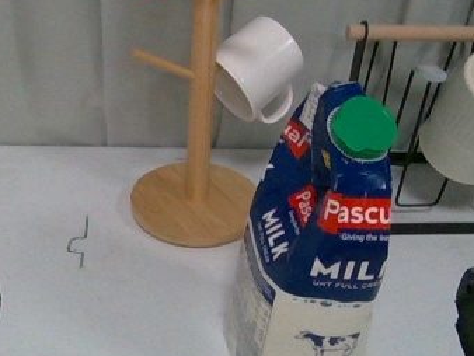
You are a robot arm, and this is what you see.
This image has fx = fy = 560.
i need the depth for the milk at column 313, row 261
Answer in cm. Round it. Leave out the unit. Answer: 29
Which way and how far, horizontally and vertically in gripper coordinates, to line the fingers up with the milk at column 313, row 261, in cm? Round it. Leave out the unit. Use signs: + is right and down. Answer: 7, 12
